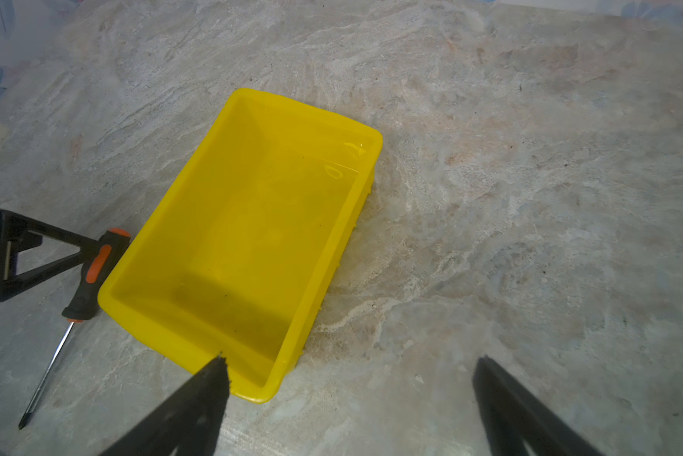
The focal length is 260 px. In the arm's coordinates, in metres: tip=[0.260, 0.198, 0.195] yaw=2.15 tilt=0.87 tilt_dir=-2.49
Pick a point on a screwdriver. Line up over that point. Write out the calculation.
Screwdriver: at (81, 309)
Where the gripper would land: (366, 350)
Gap right in the image ≈ -0.308 m
Gap up in the image ≈ 0.038 m
Image right, in the arm's axes = (cos(yaw), sin(yaw)) = (cos(2.15), sin(2.15)) = (-0.547, 0.837)
Image up, in the arm's axes = (-sin(yaw), cos(yaw)) = (-0.837, -0.547)
Move = gap right × image right + gap up × image up = -0.308 × (-0.547, 0.837) + 0.038 × (-0.837, -0.547) = (0.137, -0.279) m
Goal = tip + move = (0.260, 0.198) + (0.137, -0.279) = (0.397, -0.081) m
Distance to move = √(0.137² + (-0.279)²) = 0.311 m
Already lined up (within 0.02 m)? 0.311 ≥ 0.02, so no
